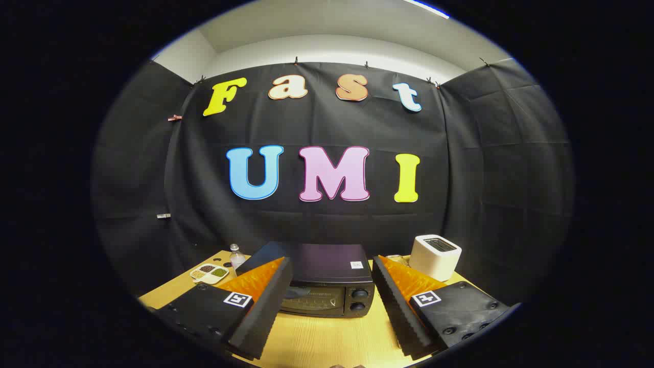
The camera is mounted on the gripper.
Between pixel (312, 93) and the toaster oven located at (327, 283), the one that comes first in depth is the toaster oven located at (327, 283).
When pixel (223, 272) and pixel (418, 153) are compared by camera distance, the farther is pixel (418, 153).
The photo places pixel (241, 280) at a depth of 8.7 cm.
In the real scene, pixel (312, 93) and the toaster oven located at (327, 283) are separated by 102.4 cm, point to point.
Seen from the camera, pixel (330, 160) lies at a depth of 85.0 cm.
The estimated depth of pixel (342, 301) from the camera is 30.6 cm.
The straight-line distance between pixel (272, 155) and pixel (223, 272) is 69.8 cm.
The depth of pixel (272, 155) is 81.8 cm.
